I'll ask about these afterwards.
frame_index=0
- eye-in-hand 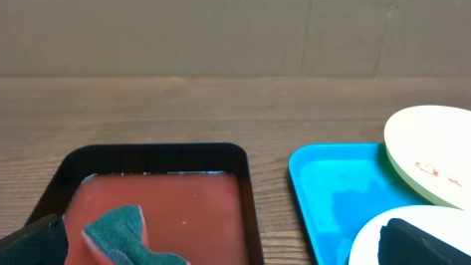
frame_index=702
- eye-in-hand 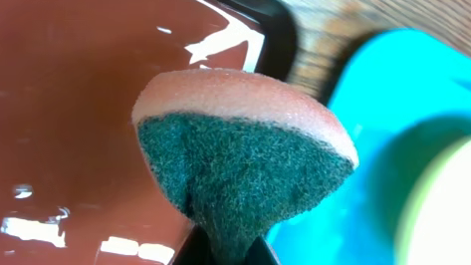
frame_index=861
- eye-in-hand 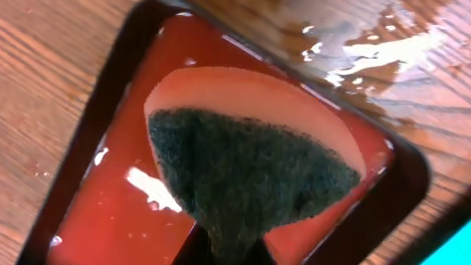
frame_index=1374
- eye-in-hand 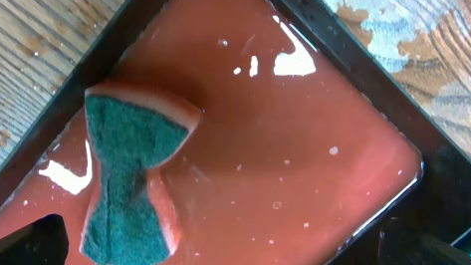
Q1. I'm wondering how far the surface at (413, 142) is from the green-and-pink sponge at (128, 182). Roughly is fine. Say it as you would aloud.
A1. Six inches

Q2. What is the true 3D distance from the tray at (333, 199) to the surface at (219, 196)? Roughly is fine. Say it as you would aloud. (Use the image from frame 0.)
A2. Five inches

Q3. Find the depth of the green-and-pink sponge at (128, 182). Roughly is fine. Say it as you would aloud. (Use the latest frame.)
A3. Six inches

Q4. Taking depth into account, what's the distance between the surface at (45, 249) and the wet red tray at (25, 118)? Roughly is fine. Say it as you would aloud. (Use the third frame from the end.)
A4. Three inches

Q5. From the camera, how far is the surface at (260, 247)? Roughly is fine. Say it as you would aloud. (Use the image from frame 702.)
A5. Three inches

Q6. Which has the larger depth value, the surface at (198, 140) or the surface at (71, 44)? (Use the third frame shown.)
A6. The surface at (71, 44)

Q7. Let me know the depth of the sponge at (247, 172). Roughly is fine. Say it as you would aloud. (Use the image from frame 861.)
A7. Three inches

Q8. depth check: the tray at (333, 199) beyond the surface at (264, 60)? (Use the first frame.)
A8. No

